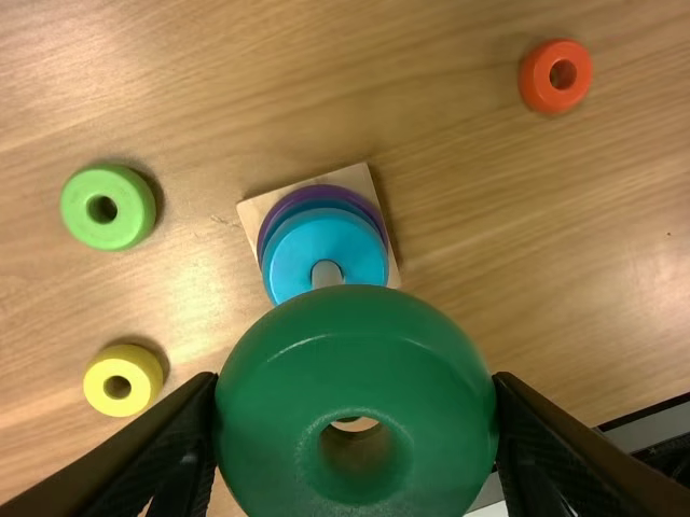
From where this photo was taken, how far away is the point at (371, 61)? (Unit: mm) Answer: 259 millimeters
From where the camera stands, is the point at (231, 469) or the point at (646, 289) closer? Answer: The point at (231, 469)
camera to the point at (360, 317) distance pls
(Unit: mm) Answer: 77 millimeters
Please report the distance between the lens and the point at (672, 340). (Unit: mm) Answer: 329 millimeters
